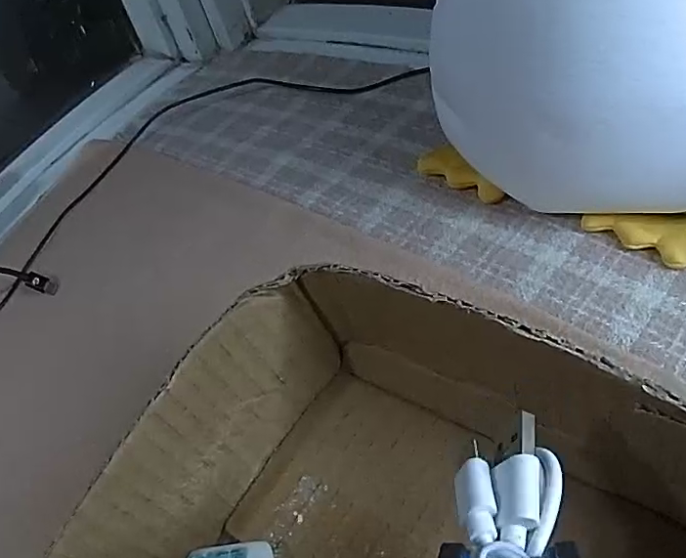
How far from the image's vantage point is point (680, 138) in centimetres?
20.2

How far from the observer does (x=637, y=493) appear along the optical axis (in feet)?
0.526

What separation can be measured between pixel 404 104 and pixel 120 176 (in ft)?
0.741

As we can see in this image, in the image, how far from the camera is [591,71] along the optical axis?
0.202m

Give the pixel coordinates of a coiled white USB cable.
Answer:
(513, 491)

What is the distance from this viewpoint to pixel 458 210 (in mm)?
299

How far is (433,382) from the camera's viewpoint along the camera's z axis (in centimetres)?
20.6

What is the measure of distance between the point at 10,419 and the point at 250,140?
23.9 centimetres

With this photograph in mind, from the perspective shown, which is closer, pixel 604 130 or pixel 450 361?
pixel 450 361

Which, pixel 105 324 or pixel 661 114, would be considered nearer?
pixel 661 114

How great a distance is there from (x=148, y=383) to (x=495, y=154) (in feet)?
0.642

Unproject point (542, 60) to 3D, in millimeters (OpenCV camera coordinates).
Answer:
(71, -87, 213)

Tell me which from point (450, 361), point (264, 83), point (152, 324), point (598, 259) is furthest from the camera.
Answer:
point (264, 83)

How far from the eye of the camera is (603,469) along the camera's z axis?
0.549 ft

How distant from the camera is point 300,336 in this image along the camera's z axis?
224mm

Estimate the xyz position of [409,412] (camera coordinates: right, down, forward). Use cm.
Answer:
(2.4, 4.9, 21.8)

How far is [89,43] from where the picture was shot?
1.776ft

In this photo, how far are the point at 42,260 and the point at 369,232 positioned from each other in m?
0.265
